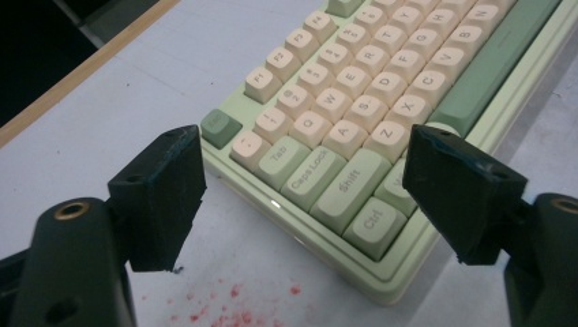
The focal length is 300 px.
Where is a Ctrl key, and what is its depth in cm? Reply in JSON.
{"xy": [372, 232], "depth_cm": 11.9}
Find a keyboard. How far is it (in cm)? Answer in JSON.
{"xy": [387, 64], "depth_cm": 16.3}
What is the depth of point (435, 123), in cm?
13.7
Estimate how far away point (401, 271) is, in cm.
11.7
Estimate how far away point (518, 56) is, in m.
0.150
